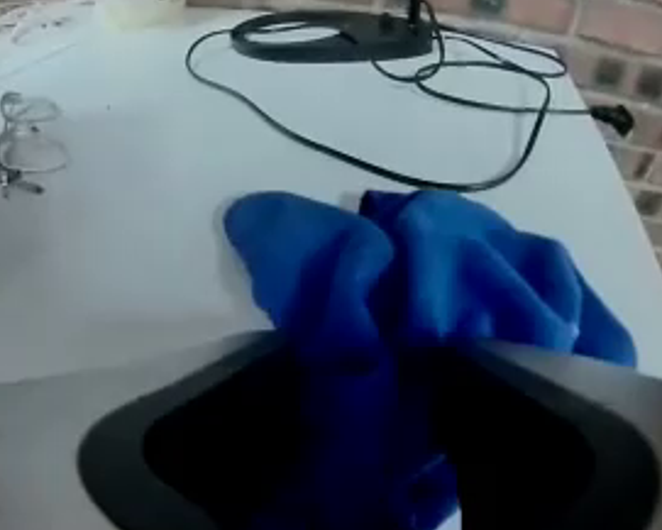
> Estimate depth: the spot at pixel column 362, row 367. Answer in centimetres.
10.8
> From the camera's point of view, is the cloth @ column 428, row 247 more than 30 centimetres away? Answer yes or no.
No
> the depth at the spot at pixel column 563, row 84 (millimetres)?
270
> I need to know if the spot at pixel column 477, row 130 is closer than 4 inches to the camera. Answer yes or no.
No
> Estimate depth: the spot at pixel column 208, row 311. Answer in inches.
5.9
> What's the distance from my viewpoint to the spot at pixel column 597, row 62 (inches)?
12.8
